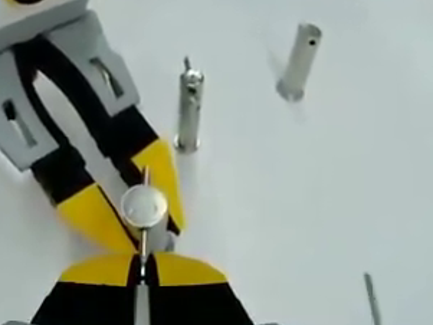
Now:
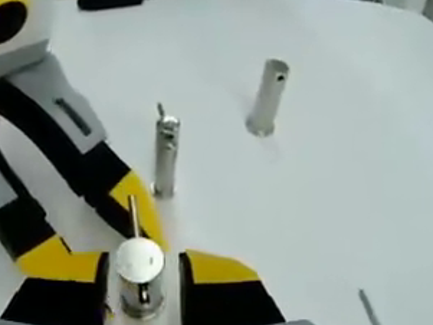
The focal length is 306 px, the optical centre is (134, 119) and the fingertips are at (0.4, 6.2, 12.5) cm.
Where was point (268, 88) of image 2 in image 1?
[299, 52]
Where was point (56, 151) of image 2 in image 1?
[89, 111]
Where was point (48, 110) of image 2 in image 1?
[82, 69]
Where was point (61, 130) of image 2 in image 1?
[93, 91]
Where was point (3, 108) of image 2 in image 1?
[41, 64]
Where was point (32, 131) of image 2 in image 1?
[68, 89]
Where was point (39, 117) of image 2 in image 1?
[74, 75]
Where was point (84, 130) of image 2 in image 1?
[116, 91]
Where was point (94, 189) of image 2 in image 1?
[119, 153]
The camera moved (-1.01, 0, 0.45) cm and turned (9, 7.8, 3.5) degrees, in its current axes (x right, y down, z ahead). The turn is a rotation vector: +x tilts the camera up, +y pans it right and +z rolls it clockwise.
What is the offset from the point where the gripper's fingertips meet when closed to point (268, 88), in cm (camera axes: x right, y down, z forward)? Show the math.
In image 1: (299, 52)
Lens distortion: too large to triangulate
Depth by eye ≈ 21.8 cm
Right of the camera ≈ 10.3 cm
Down from the camera ≈ -2.3 cm
From the fingertips = (right, down, depth) - fingertips = (10.3, -2.3, 21.8) - (0.4, 6.2, 12.5) = (9.9, -8.5, 9.3) cm
Between the fingers? no
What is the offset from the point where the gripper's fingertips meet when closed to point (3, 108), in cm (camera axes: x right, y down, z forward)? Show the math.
In image 1: (41, 64)
Lens distortion: too large to triangulate
Depth by eye ≈ 15.8 cm
Right of the camera ≈ -7.2 cm
Down from the camera ≈ -0.6 cm
From the fingertips = (right, down, depth) - fingertips = (-7.2, -0.6, 15.8) - (0.4, 6.2, 12.5) = (-7.6, -6.8, 3.3) cm
Between the fingers? no
